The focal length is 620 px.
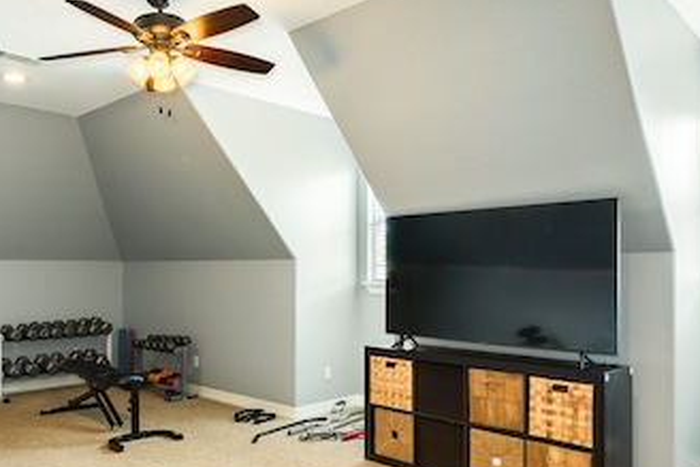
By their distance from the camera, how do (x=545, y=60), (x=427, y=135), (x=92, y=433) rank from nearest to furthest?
1. (x=545, y=60)
2. (x=427, y=135)
3. (x=92, y=433)

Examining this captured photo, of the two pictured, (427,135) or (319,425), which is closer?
(427,135)

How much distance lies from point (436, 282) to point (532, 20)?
1.83 meters

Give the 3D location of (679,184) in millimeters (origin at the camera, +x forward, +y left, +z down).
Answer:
(4103, -1868, -270)

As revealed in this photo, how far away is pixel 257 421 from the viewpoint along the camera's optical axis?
5.44m

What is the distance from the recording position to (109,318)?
24.2 ft

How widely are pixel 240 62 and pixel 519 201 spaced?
6.55ft

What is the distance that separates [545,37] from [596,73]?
31cm

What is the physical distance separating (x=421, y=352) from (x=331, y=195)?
2.29 meters

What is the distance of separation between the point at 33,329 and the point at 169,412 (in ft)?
6.66

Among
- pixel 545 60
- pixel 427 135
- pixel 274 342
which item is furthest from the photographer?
pixel 274 342

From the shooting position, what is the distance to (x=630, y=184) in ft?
12.5

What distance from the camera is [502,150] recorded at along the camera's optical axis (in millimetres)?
3955

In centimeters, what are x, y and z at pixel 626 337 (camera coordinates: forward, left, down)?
(413, -162, 65)

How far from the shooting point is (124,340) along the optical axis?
727 centimetres

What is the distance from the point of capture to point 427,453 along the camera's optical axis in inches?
167

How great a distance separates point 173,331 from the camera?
22.3 feet

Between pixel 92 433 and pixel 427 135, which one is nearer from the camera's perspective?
pixel 427 135

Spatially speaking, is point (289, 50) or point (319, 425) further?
point (319, 425)

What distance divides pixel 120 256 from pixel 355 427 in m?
3.86

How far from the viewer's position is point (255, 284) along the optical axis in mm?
6073

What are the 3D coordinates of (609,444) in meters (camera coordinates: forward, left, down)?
(3.65, -1.36, 1.16)

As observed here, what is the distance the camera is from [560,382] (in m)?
3.78
